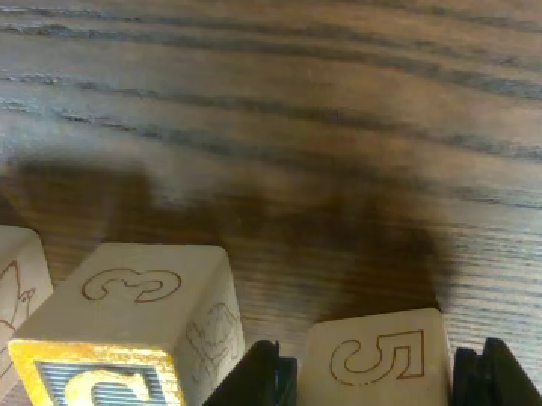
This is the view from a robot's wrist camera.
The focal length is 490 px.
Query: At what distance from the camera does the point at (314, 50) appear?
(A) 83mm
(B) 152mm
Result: (A)
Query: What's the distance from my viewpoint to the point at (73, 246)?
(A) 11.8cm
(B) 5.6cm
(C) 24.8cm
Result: (A)
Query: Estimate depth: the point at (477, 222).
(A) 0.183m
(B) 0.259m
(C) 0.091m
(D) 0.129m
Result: (C)
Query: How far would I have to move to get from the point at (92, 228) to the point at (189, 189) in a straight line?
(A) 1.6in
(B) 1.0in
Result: (B)
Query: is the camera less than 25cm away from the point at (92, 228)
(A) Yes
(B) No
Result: (A)
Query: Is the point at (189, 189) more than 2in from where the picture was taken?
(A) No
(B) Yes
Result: (B)
